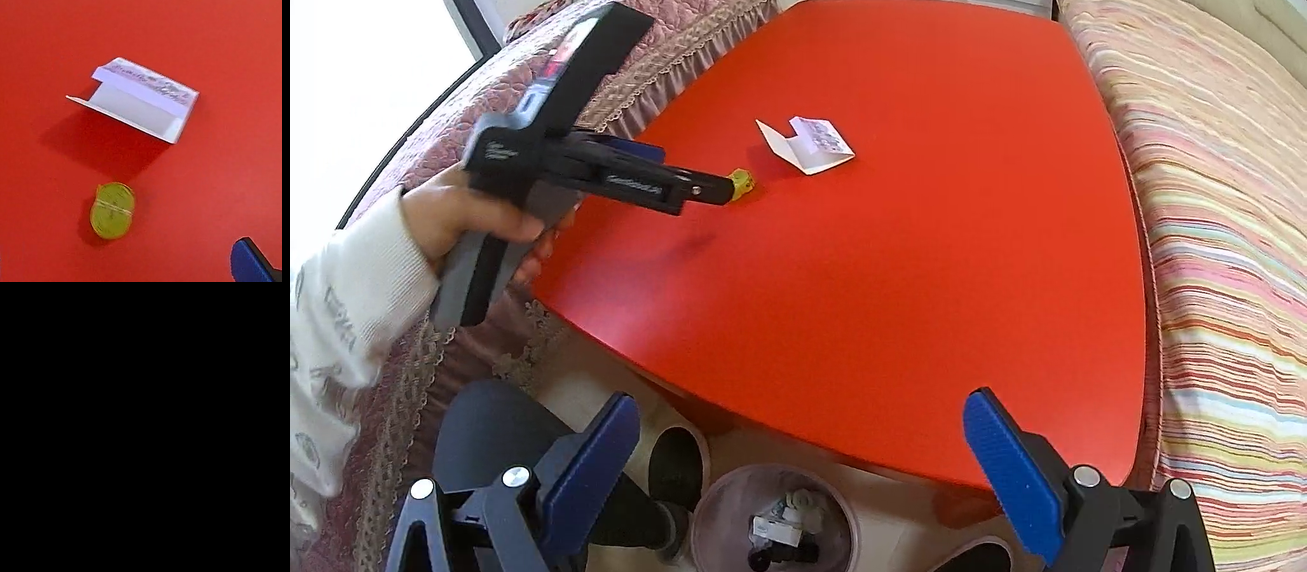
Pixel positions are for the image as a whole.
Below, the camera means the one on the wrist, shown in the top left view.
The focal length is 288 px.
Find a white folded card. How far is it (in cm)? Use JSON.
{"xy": [140, 101], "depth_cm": 18.7}
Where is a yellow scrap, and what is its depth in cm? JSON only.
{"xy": [112, 210], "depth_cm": 14.7}
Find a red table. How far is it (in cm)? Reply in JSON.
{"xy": [0, 45], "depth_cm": 21.1}
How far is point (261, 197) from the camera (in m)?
0.168
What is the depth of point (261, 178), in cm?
17.4
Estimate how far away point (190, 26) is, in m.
0.231
